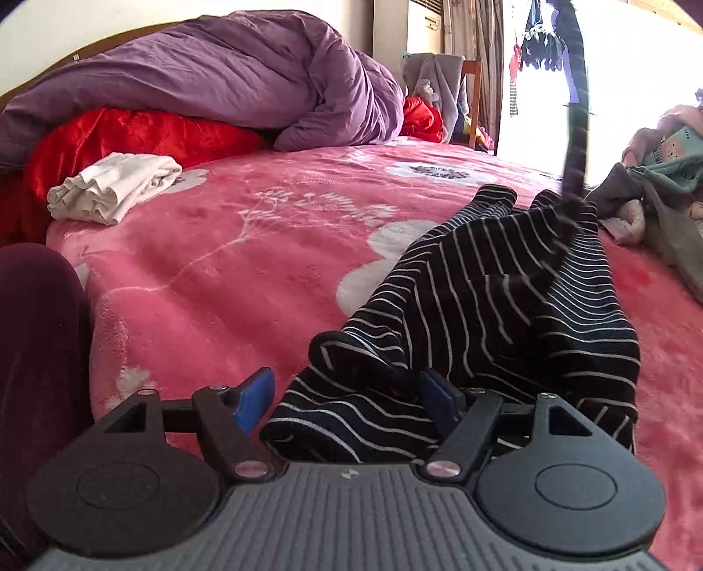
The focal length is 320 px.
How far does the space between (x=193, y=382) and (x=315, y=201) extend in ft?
0.979

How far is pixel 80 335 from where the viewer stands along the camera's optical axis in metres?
0.184

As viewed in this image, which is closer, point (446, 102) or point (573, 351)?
point (573, 351)

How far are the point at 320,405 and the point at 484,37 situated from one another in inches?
97.20

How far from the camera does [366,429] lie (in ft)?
0.428

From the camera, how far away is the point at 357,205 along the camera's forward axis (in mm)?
389

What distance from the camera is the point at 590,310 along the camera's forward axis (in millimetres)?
170

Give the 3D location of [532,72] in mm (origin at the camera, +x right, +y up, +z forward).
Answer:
(1480, 1779, 1809)

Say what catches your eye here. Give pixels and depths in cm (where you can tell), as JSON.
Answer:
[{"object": "striped knit garment", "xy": [505, 299]}, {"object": "plush pink bedspread", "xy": [229, 281], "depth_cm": 24.2}]

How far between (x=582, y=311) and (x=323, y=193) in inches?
14.02

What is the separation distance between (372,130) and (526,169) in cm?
45.2

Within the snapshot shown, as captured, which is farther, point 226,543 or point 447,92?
point 447,92

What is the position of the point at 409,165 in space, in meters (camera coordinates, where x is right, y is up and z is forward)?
(0.134, 0.278, 0.644)

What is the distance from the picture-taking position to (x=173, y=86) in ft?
1.763

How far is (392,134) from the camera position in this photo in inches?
35.43

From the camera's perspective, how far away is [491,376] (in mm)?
155

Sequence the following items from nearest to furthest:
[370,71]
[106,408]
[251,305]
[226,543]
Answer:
[226,543] < [106,408] < [251,305] < [370,71]

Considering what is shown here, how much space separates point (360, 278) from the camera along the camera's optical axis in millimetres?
249
